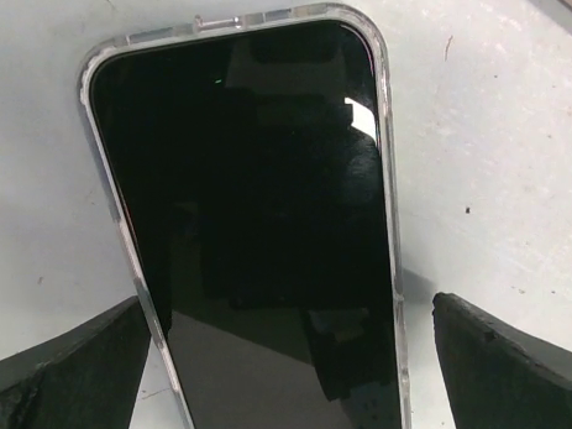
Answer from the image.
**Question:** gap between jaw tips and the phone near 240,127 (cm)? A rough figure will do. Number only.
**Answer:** 6

